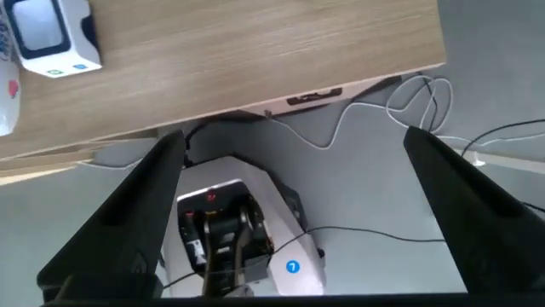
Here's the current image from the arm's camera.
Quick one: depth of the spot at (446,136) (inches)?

44.3 inches

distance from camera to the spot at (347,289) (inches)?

47.8 inches

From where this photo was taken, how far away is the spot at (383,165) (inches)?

46.3 inches

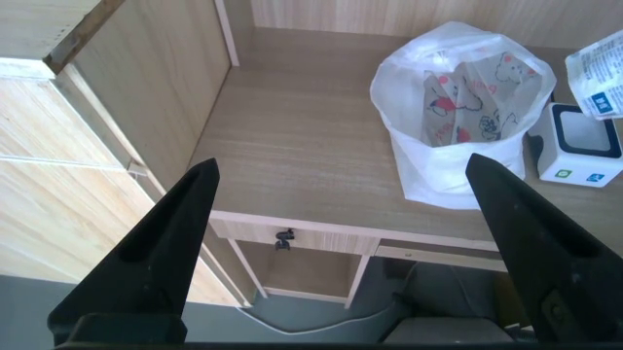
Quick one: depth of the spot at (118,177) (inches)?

14.7 inches

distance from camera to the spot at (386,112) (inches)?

18.7 inches

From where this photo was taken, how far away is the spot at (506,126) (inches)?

17.8 inches

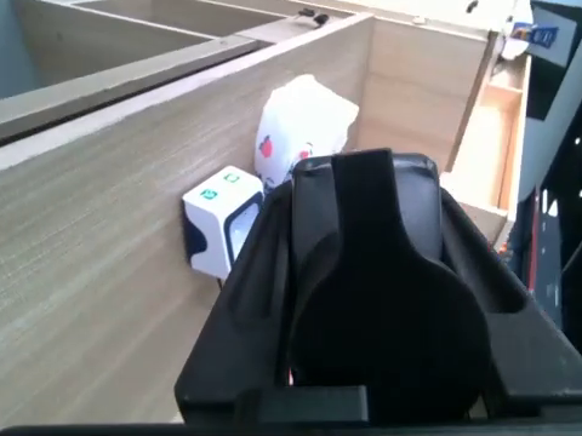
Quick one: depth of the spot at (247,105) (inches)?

19.6 inches

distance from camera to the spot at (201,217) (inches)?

17.5 inches

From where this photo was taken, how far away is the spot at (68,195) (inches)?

12.4 inches

